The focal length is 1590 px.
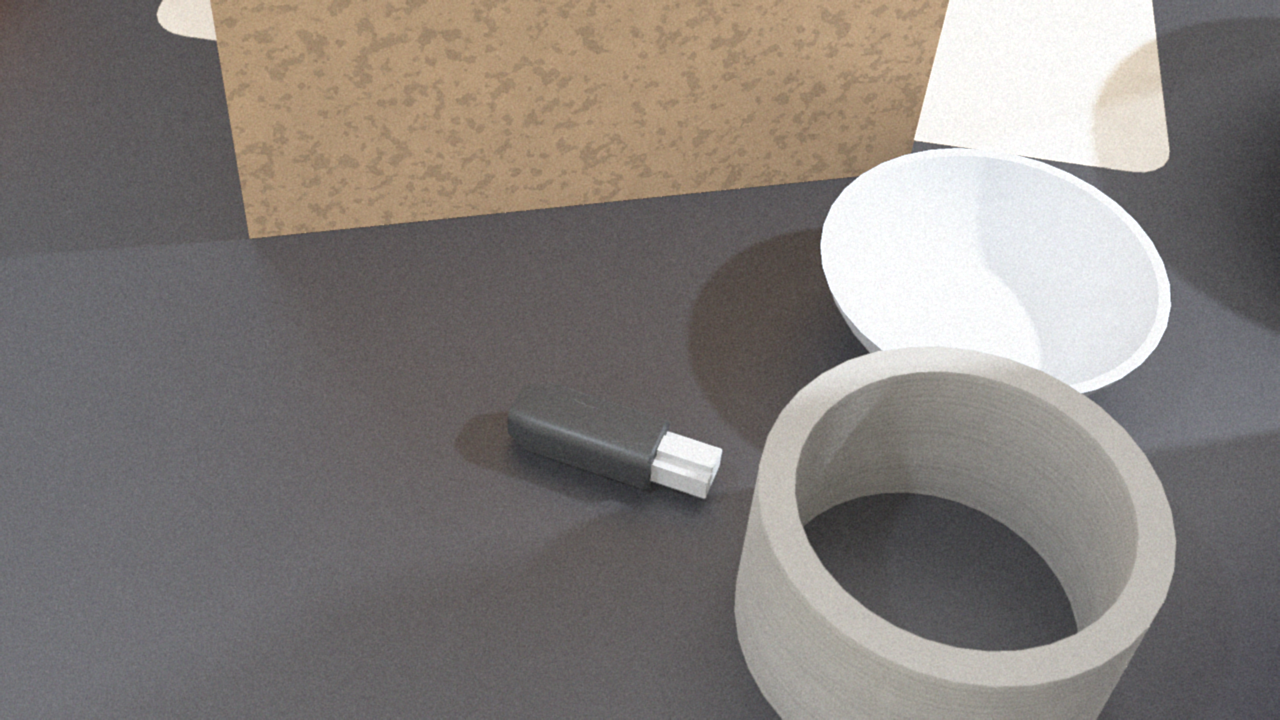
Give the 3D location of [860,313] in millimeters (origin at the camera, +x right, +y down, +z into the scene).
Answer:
(61, -13, 437)

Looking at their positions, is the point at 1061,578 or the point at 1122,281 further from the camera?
the point at 1122,281

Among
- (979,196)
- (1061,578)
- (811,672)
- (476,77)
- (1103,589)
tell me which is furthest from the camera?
(979,196)

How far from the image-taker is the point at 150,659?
36.6cm

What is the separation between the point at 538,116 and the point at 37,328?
0.485 ft

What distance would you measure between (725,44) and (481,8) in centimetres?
7.0

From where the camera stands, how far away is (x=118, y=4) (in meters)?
0.525

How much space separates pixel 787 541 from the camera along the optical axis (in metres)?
0.341

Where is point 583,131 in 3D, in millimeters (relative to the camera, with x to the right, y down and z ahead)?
(-16, -65, 454)

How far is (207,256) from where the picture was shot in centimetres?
45.2

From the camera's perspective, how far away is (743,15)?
17.13 inches

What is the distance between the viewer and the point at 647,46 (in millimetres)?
436

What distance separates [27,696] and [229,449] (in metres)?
0.079

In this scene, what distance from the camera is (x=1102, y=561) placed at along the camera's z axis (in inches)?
14.66

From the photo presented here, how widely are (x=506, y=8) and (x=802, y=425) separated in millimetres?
140

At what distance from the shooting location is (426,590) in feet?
1.258

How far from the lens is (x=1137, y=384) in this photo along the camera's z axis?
44.3cm

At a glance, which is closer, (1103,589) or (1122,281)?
(1103,589)

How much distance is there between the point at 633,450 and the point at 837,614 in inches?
3.40

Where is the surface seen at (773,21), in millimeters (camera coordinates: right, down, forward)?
(37, -93, 439)

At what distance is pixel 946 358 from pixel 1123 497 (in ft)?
0.170

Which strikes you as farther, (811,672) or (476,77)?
(476,77)

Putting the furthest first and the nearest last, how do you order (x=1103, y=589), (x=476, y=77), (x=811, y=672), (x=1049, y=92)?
(x=1049, y=92) > (x=476, y=77) > (x=1103, y=589) > (x=811, y=672)
